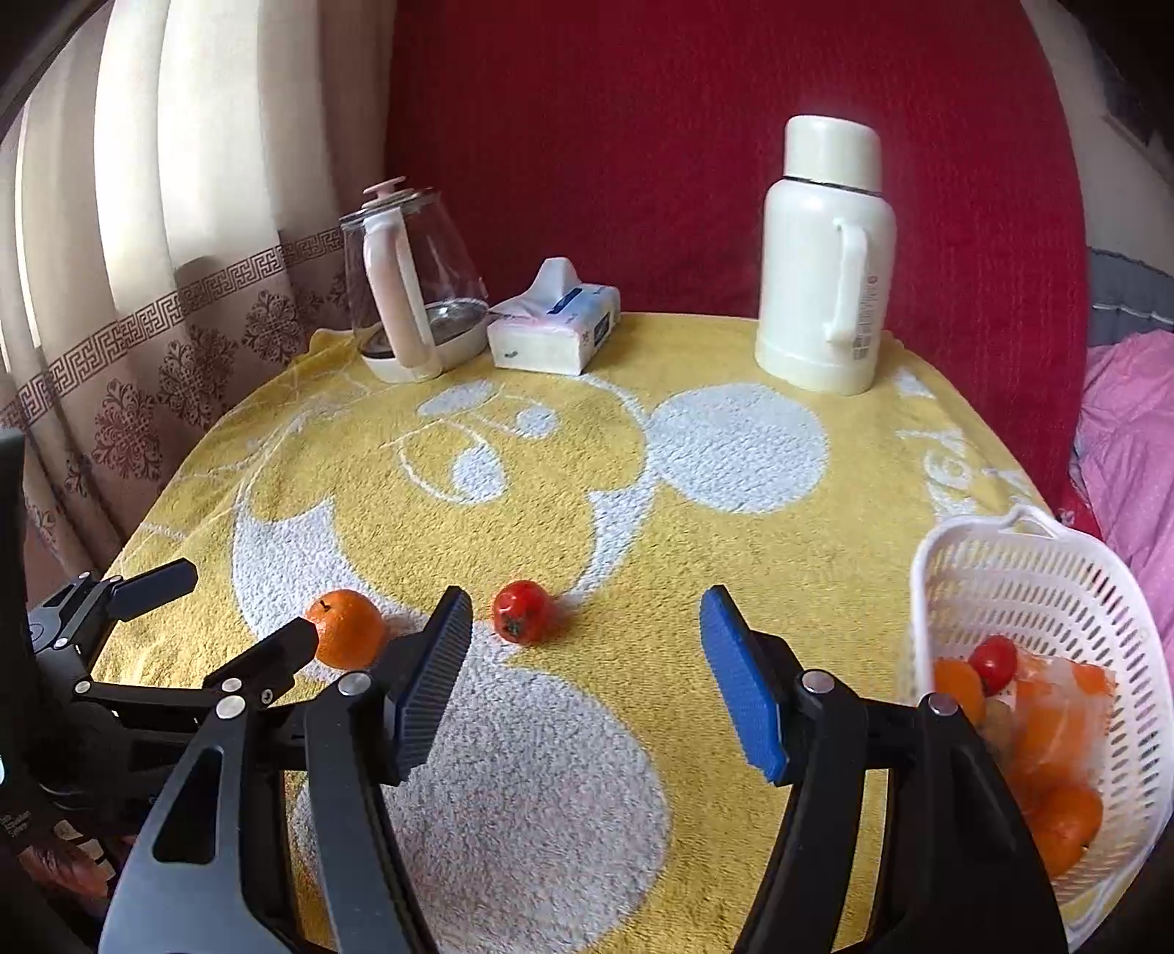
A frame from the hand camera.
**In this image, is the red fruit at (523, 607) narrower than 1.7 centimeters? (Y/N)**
N

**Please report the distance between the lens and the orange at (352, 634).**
about 17.6 centimeters

